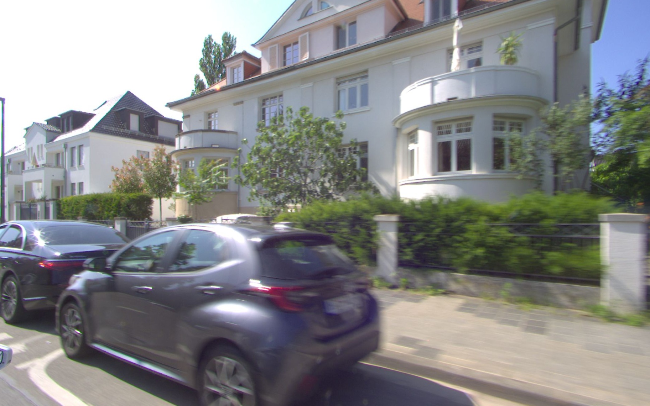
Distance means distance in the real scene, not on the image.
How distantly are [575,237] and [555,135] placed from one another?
4.89 m

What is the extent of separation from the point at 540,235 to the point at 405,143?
8.53 m

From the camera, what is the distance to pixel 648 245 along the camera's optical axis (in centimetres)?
497

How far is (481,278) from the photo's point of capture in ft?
19.7

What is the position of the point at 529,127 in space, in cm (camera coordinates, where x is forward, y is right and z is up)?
(1151, 664, 236)

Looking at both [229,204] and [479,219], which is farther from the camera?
[229,204]

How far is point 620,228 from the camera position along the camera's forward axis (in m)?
5.00

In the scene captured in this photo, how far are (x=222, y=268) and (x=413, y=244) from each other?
3763 mm

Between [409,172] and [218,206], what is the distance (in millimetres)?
10593

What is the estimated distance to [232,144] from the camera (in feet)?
63.9

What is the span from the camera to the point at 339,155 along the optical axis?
16.0 meters

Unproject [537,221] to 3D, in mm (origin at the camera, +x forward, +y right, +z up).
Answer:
(5809, 3510, -304)

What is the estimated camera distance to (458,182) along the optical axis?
445 inches

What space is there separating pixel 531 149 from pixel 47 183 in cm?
3488

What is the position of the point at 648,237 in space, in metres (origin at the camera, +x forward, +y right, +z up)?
(4.96, 4.56, -0.47)

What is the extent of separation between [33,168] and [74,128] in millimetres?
7879

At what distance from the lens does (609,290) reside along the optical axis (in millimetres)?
5031

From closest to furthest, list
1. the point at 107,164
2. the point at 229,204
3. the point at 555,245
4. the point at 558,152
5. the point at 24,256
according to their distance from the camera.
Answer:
the point at 24,256, the point at 555,245, the point at 558,152, the point at 229,204, the point at 107,164

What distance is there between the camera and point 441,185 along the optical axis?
11.6m

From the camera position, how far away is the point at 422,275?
6.57 metres

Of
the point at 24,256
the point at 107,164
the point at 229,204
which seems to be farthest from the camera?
the point at 107,164

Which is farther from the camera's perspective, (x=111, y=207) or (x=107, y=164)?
(x=107, y=164)

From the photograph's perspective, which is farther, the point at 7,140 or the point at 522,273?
the point at 7,140
